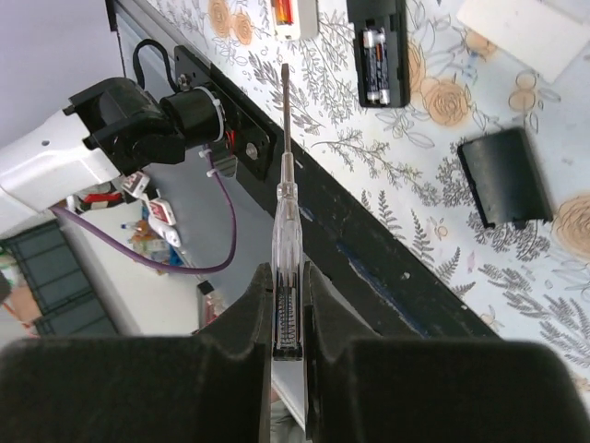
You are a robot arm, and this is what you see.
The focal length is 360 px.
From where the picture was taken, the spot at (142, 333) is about 211.3 centimetres away.
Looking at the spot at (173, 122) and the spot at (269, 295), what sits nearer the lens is the spot at (269, 295).
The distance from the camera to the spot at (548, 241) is 20.8 centimetres.
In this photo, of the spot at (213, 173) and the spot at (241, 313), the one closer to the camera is the spot at (241, 313).
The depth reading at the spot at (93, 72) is 60.7 centimetres.
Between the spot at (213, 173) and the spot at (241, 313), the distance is 44.9 centimetres.
